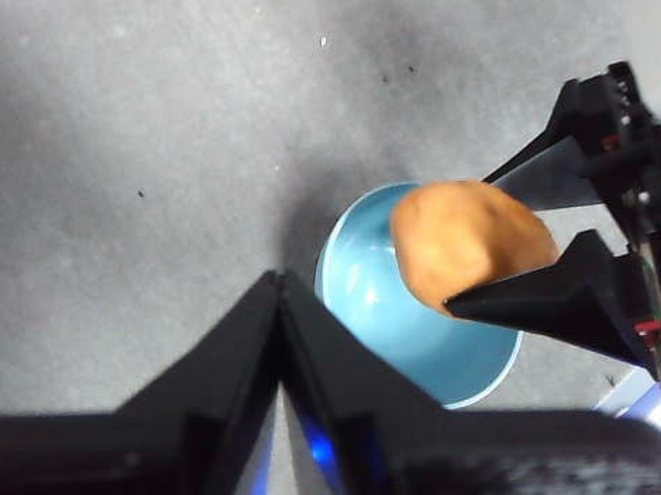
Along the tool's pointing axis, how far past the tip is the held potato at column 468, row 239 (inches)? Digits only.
5.3

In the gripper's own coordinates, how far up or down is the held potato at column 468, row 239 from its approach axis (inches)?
down by 2.1

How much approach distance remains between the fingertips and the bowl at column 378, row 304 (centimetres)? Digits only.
22.3

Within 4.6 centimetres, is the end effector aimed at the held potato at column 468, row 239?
no

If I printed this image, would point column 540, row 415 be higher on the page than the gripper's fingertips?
no

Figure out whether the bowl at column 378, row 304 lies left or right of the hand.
right

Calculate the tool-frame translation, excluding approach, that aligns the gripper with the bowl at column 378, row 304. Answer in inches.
right by 2.4 / down by 5.6

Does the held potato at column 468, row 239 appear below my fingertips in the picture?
no

